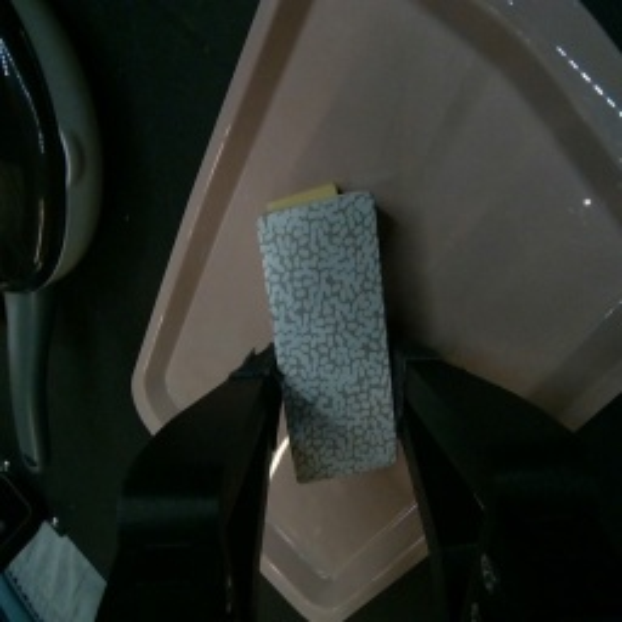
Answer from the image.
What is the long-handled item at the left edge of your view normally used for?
Cooking food

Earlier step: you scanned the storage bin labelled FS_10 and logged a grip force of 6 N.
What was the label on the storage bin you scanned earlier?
The storage bin was labelled FS_10.

I'd like the distance from the camera to point (368, 577). A rough figure will do.
Around 168 millimeters

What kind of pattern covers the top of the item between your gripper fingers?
Pale, irregular speckles on a darker background

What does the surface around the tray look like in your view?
It is a very dark, nearly black surface.

The pink plate near (484, 146) closer than 70 millimeters to the lens? True or false?
False

Tell me how far it is between the pink plate near (484, 146) and the point near (329, 329). A rough figure will do.
Around 62 millimeters

